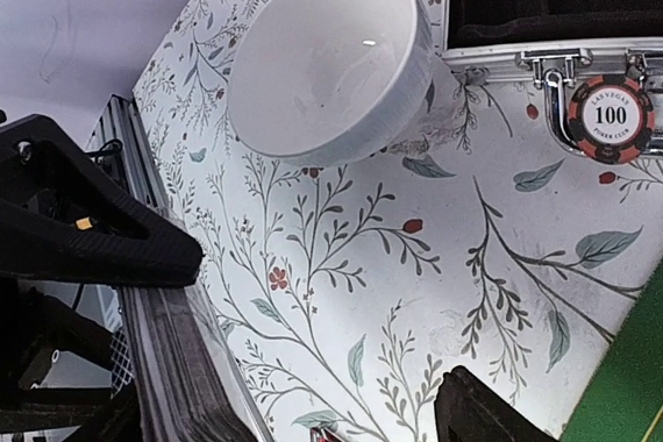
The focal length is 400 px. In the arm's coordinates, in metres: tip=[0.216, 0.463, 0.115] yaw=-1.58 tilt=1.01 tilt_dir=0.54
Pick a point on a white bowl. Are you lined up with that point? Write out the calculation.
White bowl: at (330, 76)
Going straight down, the gripper lands at: (302, 393)
Error right in the image ≈ -0.043 m, ignoring height (the point only appears right of the landing spot because of the viewpoint)
Error up in the image ≈ 0.168 m
Image right, in the arm's axes = (cos(yaw), sin(yaw)) = (cos(-1.58), sin(-1.58)) = (-0.009, -1.000)
Image up, in the arm's axes = (-sin(yaw), cos(yaw)) = (1.000, -0.009)
Move = error right × image right + error up × image up = -0.043 × (-0.009, -1.000) + 0.168 × (1.000, -0.009) = (0.168, 0.041) m
Goal = tip + move = (0.216, 0.463) + (0.168, 0.041) = (0.384, 0.504) m
Length of the move = √(0.168² + 0.041²) = 0.173 m
Lined up (within 0.02 m)? 0.173 ≥ 0.02, so no
